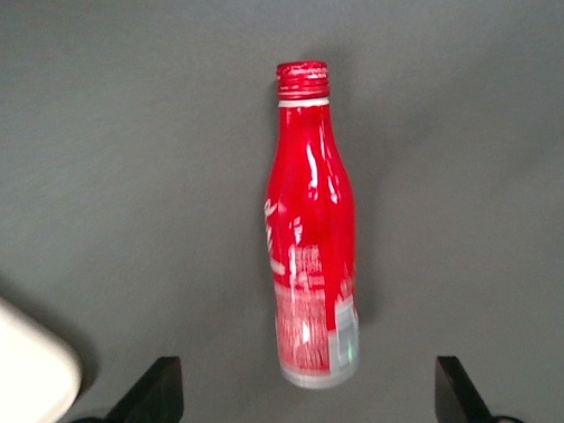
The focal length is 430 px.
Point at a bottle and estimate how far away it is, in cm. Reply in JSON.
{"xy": [309, 262], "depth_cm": 22.7}
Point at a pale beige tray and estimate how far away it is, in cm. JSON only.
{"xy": [13, 367], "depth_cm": 26.1}
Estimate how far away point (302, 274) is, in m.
0.229
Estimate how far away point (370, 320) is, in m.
0.302
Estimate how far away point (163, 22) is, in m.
0.228
